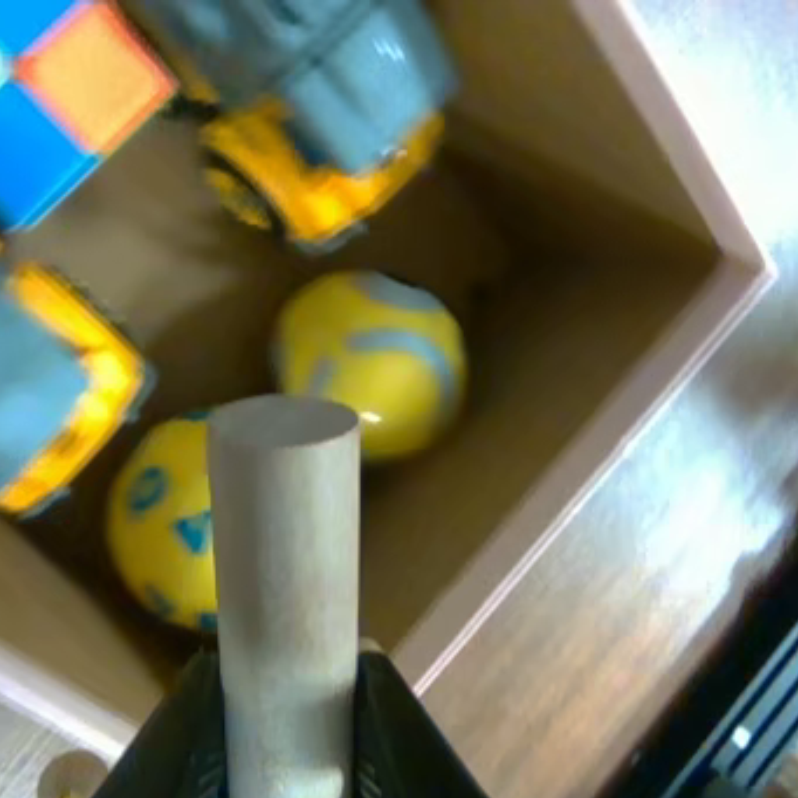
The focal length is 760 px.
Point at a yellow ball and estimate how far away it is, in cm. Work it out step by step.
Location: (370, 354)
Endpoints: (297, 294), (452, 419)
Size in the image = √((452 - 297)² + (419 - 294)²) = 199 px
Real size ≈ 5.8 cm
Distance = focal length × real size / size in the image = 760 × 5.8 / 199 = 22.2 cm
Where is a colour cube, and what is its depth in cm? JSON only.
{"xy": [17, 83], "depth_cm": 16.4}
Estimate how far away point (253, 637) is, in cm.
8.3
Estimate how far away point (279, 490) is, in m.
0.08
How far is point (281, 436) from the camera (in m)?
0.08
